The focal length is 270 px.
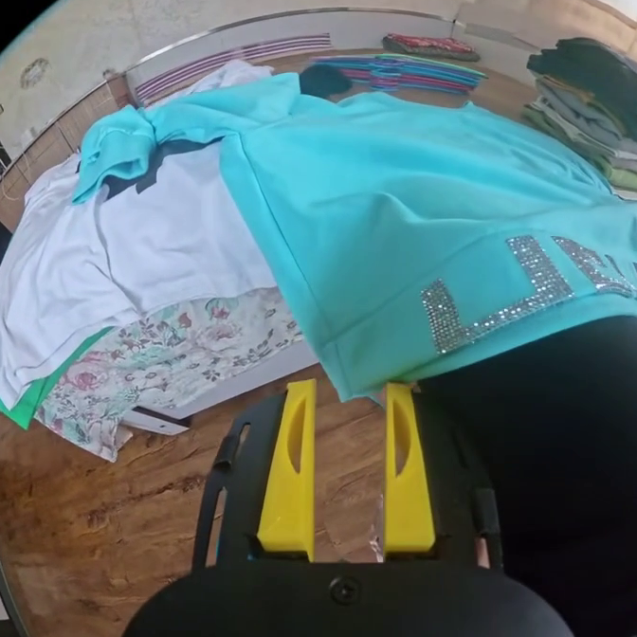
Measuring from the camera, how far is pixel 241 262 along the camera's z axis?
0.308 m

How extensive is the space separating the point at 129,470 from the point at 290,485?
1228mm

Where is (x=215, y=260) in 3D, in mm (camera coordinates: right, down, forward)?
(-120, -71, 305)

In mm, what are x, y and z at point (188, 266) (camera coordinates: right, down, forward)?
(-160, -69, 315)

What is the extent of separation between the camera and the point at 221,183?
26.5 cm

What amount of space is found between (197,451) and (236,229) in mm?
866

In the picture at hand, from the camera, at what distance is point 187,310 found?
0.392 m

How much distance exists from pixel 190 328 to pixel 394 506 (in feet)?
1.436

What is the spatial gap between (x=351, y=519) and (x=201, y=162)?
2.995 feet

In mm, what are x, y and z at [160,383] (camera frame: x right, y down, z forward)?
(-336, 118, 505)

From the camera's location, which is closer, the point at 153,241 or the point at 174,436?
the point at 153,241

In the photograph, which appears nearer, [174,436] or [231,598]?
[231,598]

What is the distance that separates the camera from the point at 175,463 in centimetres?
83.0

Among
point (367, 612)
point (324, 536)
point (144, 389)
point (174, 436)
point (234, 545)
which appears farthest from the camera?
point (174, 436)

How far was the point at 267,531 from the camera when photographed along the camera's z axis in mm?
54

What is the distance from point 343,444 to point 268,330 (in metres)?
0.497

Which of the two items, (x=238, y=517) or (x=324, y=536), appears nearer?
(x=238, y=517)

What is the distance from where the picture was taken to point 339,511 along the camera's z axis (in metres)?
0.681

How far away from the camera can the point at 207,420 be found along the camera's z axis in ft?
2.952

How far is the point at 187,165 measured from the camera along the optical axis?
0.899 ft

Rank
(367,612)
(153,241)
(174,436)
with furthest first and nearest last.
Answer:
(174,436), (153,241), (367,612)

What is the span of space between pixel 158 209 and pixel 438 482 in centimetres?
36.3

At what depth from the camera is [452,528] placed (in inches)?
1.86
